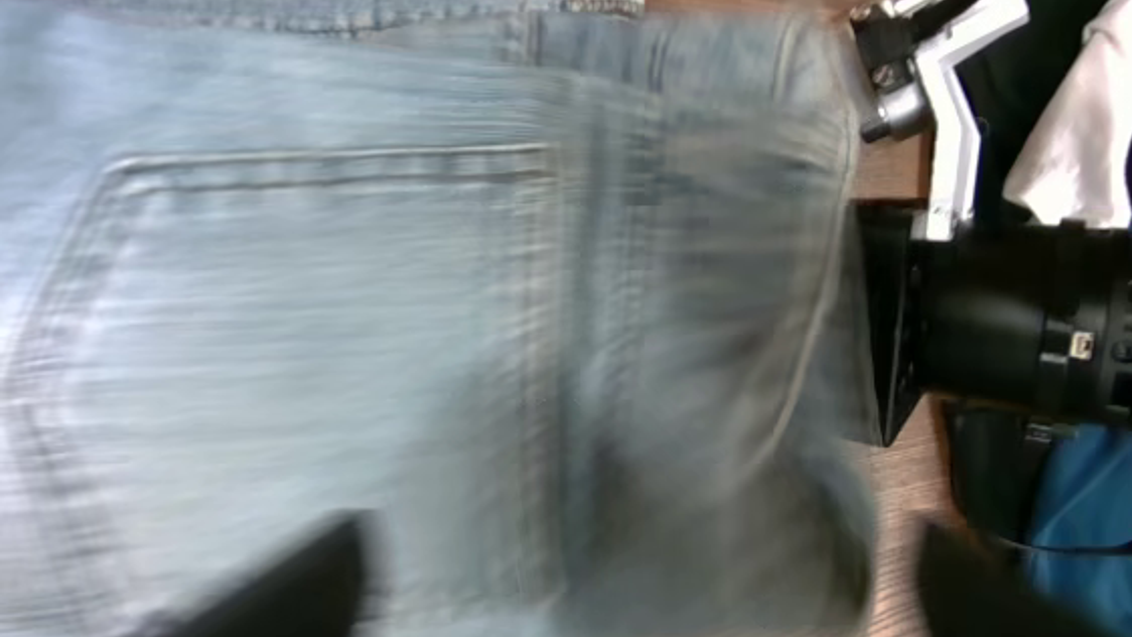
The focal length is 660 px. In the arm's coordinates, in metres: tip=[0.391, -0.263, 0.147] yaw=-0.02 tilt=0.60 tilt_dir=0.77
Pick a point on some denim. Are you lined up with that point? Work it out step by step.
Denim: at (423, 226)
Where the gripper would land if it went straight down: (454, 390)
Gap right in the image ≈ -0.010 m
Gap up in the image ≈ 0.058 m
Image right, in the arm's axes = (cos(yaw), sin(yaw)) = (cos(-0.02), sin(-0.02)) = (1.000, -0.020)
Image up, in the arm's axes = (-sin(yaw), cos(yaw)) = (0.020, 1.000)
Move = gap right * image right + gap up * image up = -0.010 * (1.000, -0.020) + 0.058 * (0.020, 1.000) = (-0.009, 0.058) m
Goal = tip + move = (0.391, -0.263) + (-0.009, 0.058) = (0.382, -0.205) m
Length of the move = sqrt((-0.009)^2 + 0.058^2) = 0.059 m
Lined up (within 0.02 m)? 0.059 >= 0.02, so no
